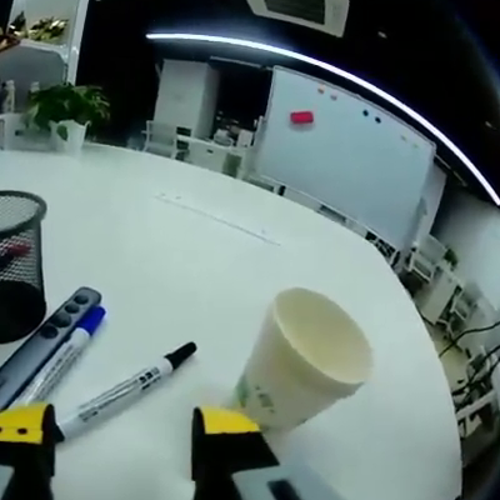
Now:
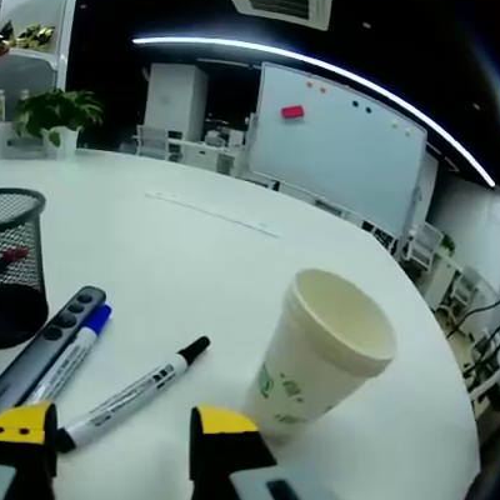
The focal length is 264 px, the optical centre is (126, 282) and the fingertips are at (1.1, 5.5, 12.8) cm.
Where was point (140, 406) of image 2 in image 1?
[126, 404]
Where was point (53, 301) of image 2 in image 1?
[50, 301]
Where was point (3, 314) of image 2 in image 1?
[3, 309]
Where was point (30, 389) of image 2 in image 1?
[26, 383]
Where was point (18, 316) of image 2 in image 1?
[17, 313]
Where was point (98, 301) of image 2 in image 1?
[93, 303]
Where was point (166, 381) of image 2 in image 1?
[152, 383]
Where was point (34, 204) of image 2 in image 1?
[36, 210]
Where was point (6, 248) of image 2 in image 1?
[9, 246]
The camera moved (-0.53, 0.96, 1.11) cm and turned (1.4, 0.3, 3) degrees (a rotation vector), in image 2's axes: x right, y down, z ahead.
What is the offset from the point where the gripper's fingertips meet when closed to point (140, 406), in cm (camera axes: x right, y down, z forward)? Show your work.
In image 1: (126, 404)
Lens distortion: too large to triangulate
Depth by eye ≈ 15.2 cm
Right of the camera ≈ 0.9 cm
Down from the camera ≈ 7.8 cm
From the fingertips = (right, down, depth) − fingertips = (0.9, 7.8, 15.2) − (1.1, 5.5, 12.8) = (-0.2, 2.3, 2.4) cm
If I closed now, would that point be between the fingertips? no
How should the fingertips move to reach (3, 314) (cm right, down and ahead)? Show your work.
In image 1: (3, 309)
Lens distortion: too large to triangulate
Depth by eye ≈ 16.9 cm
Right of the camera ≈ -8.6 cm
Down from the camera ≈ 2.3 cm
From the fingertips = (right, down, depth) − fingertips = (-8.6, 2.3, 16.9) − (1.1, 5.5, 12.8) = (-9.7, -3.2, 4.1) cm
If I closed now, would that point be between the fingertips? no
